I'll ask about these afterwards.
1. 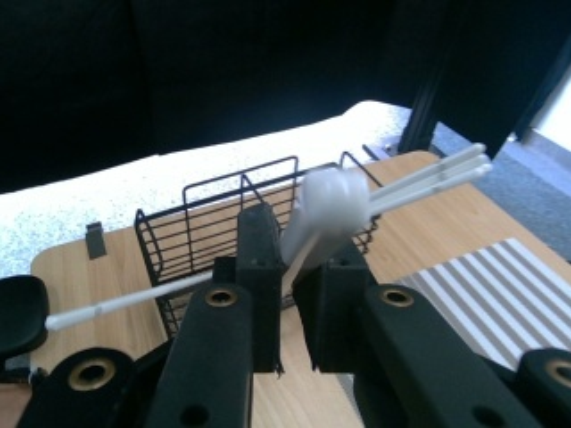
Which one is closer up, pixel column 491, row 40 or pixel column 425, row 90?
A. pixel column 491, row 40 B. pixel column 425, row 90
A.
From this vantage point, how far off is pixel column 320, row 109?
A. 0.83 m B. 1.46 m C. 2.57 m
B.
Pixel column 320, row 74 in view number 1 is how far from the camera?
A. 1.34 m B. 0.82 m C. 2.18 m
A.
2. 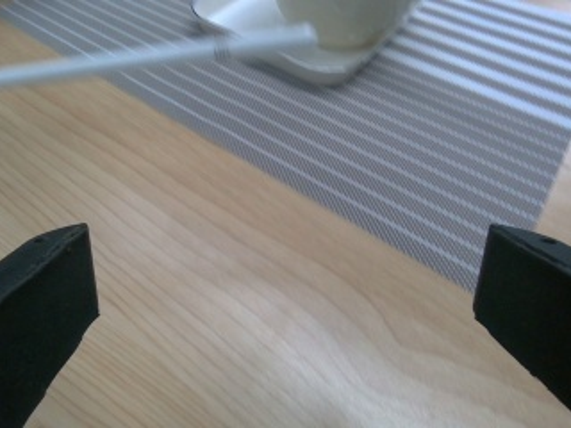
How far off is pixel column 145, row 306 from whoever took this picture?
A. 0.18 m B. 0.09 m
A.
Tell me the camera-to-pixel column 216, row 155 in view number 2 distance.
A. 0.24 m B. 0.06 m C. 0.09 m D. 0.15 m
A.
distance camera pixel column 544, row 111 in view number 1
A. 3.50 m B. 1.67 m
B.
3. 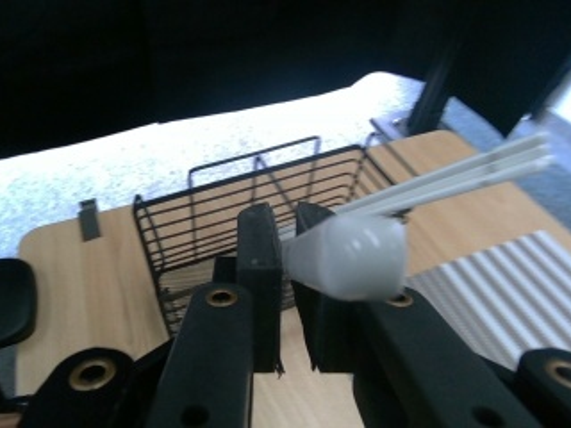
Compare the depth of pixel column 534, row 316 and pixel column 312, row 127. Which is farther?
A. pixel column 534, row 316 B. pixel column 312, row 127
B.
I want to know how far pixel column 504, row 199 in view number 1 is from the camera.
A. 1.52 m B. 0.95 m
A.
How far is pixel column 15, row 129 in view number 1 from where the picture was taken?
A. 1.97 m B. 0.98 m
B.
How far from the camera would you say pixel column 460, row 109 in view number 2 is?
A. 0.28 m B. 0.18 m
A.
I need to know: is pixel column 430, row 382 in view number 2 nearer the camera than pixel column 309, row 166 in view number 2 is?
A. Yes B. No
A.
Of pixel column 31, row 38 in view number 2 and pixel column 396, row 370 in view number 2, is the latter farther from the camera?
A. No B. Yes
A.
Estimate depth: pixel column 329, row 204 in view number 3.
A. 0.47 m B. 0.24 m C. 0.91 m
A.
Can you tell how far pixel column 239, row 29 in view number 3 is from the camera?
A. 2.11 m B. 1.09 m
B.
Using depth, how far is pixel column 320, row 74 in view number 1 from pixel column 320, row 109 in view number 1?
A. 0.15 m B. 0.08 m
A.
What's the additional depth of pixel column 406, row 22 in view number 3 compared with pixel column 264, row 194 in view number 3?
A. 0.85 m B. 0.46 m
A.
